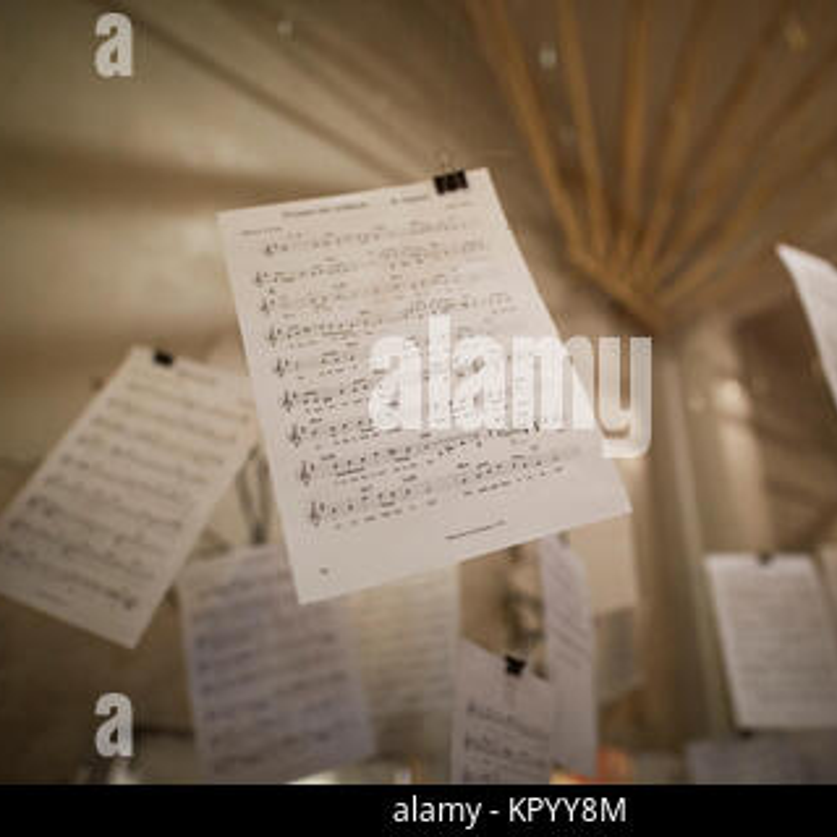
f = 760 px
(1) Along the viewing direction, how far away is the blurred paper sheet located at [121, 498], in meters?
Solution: 0.726 m
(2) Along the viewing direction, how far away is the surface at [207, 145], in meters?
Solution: 0.894 m
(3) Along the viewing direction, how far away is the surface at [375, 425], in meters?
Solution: 0.528 m
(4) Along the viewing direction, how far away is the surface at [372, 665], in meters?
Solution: 0.842 m
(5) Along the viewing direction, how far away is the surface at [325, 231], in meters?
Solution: 0.592 m
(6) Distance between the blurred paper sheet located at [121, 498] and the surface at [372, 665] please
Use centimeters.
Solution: 31.6 cm
